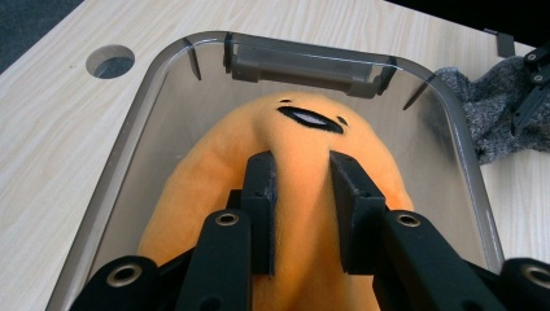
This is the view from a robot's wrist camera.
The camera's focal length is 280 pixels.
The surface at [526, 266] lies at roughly 2.3 inches from the camera.
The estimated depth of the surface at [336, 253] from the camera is 3.1 inches.
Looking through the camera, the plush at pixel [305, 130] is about 3.7 inches away.
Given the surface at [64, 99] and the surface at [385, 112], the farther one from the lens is the surface at [64, 99].
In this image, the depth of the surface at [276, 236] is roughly 3.1 inches.
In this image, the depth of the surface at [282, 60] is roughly 6.5 inches.
